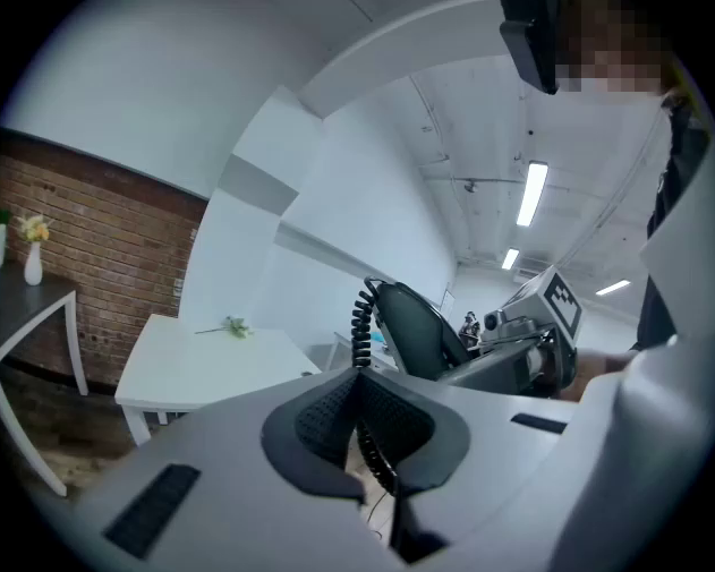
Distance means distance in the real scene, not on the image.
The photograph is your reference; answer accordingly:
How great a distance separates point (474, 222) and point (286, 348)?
3.934 metres

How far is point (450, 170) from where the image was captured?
1.804 m

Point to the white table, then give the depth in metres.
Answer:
[210,365], 0.495 metres

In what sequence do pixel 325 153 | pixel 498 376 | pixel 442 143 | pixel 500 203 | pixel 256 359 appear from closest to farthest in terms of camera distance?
pixel 498 376, pixel 256 359, pixel 325 153, pixel 442 143, pixel 500 203

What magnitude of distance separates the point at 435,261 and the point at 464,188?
4.795 ft

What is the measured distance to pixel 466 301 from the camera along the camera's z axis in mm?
4406

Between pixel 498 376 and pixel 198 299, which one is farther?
pixel 198 299

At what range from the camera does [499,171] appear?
5.192 feet

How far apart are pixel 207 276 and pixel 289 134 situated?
870mm

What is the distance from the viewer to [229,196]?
0.704 metres

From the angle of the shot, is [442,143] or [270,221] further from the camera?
[442,143]

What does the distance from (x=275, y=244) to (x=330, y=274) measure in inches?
23.29

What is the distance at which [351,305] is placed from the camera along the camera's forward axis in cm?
192.4

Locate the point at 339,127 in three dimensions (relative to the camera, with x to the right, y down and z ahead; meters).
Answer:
(-0.142, -1.270, 1.069)

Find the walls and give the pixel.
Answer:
(143, 87)

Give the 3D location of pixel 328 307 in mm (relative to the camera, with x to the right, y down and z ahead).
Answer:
(-292, 214, 1669)

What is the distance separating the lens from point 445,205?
106.71 inches

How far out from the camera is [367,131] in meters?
1.277

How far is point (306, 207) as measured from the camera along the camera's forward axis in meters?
1.080
